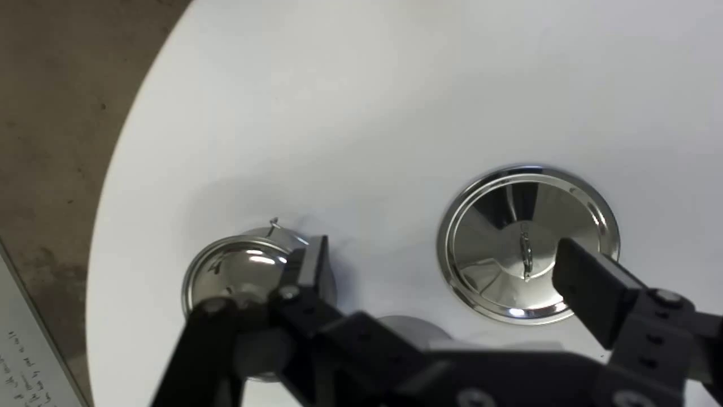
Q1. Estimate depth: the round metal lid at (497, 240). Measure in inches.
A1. 9.9 in.

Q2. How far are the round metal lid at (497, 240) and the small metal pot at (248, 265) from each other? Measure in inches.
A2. 5.9 in.

